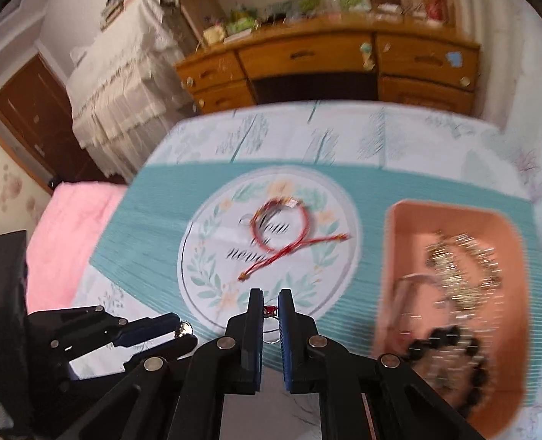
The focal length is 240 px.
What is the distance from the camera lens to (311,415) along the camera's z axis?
131 mm

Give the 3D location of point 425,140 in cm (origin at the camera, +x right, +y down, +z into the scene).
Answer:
(20.4, -11.0, 24.8)

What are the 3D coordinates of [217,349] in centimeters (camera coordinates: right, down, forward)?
(-1.8, 4.5, 7.0)

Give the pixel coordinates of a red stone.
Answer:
[270, 314]

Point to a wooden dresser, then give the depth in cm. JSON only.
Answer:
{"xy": [319, 62], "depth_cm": 65.9}

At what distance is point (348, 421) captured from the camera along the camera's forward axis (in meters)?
0.039

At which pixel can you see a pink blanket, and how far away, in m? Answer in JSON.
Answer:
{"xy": [68, 230], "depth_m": 0.724}

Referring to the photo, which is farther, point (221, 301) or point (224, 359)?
point (221, 301)

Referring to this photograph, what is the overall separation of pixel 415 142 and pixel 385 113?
79mm

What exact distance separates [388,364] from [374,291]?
12.5cm

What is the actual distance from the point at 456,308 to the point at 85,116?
2.114 m

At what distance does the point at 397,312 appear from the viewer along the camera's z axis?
145mm

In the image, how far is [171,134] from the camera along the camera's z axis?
19.12 inches

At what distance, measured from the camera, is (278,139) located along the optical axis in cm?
33.1

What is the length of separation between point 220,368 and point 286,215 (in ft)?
0.635

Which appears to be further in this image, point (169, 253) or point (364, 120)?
point (364, 120)

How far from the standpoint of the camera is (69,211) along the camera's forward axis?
83.1 centimetres

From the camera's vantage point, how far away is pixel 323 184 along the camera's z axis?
0.841ft

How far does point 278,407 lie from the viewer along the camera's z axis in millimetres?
142

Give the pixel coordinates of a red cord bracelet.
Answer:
(281, 232)

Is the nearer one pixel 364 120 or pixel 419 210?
pixel 419 210

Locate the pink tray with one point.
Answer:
(395, 253)
